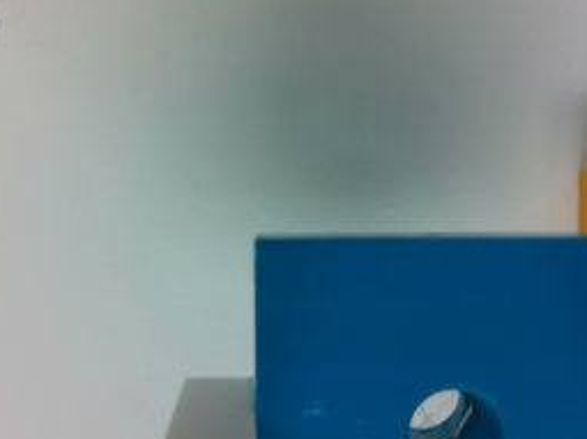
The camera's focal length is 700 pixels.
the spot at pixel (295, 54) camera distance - 227 millimeters
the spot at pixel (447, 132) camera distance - 229 millimeters
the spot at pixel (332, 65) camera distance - 227 millimeters
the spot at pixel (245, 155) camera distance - 228 millimeters
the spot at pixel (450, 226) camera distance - 231 millimeters
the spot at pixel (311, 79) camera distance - 227 millimeters
